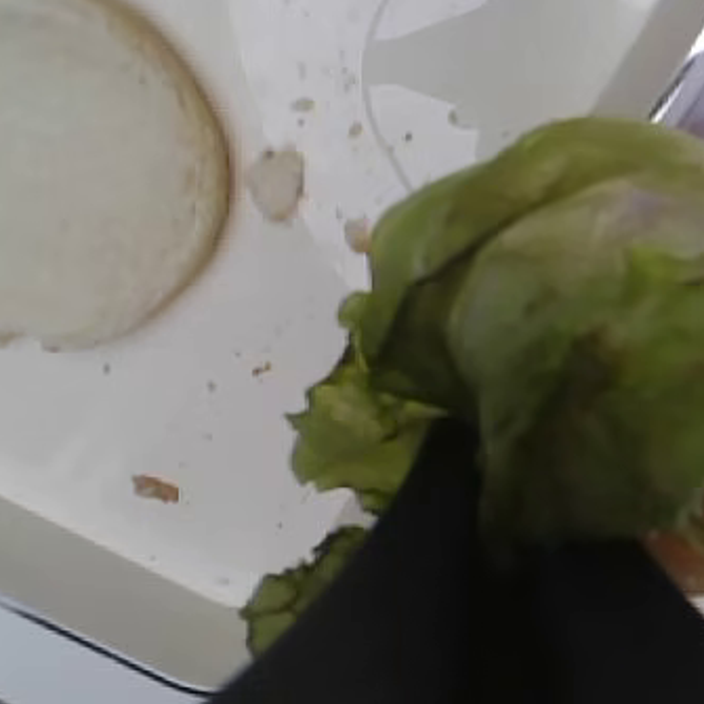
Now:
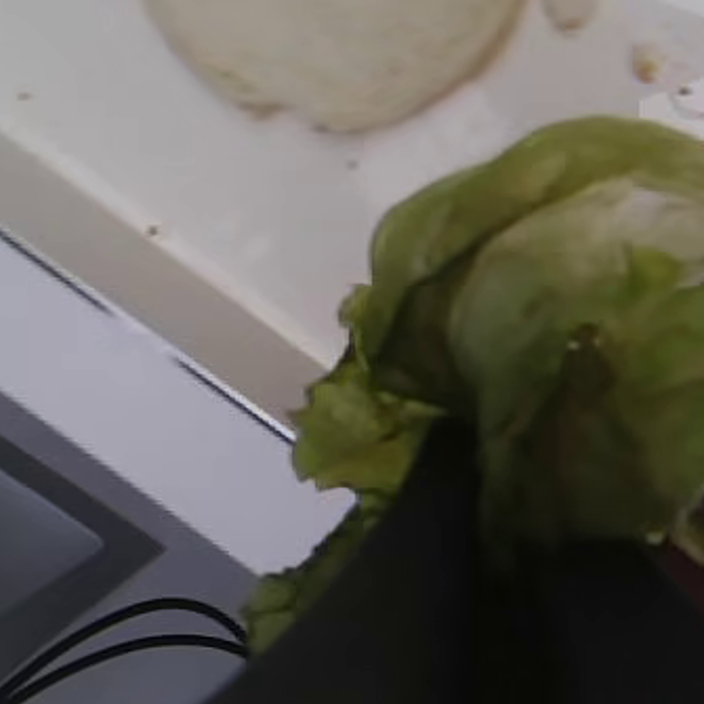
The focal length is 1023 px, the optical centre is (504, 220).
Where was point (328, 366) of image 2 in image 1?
[133, 557]
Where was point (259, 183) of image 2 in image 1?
[29, 400]
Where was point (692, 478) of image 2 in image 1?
on the gripper
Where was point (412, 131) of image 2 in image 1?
[161, 332]
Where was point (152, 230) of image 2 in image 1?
out of view
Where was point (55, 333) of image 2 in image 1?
out of view
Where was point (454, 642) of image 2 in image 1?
on the gripper
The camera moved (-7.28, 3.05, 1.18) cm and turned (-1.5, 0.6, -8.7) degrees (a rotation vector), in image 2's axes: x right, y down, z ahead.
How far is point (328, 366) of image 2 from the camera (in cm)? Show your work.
In image 1: (133, 557)
Lens distortion: small
With the camera's turn undone = (133, 557) rotated by (1.5, -0.6, 8.7) degrees = (79, 469)
Parallax in x = 79 − 328 = -249 px
Pixels from centre = 79 − 504 = -425 px
Depth = (focal length × move right − pixels from centre × move ahead) ÷ parallax = (1023 × (-7.28) − (-425) × 1.18) ÷ (-249) = (-7447.44 − (-501.5)) ÷ (-249) = -6945.94 ÷ (-249) = 27.9 cm
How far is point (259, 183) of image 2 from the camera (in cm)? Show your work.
In image 1: (29, 400)
Lens distortion: small
With the camera's turn undone = (29, 400) rotated by (1.5, -0.6, 8.7) degrees = (-2, 299)
Parallax in x = -2 − 259 = -261 px
Pixels from centre = -2 − 504 = -506 px
Depth = (focal length × move right − pixels from centre × move ahead) ÷ parallax = (1023 × (-7.28) − (-506) × 1.18) ÷ (-261) = (-7447.44 − (-597.08)) ÷ (-261) = -6850.36 ÷ (-261) = 26.2 cm
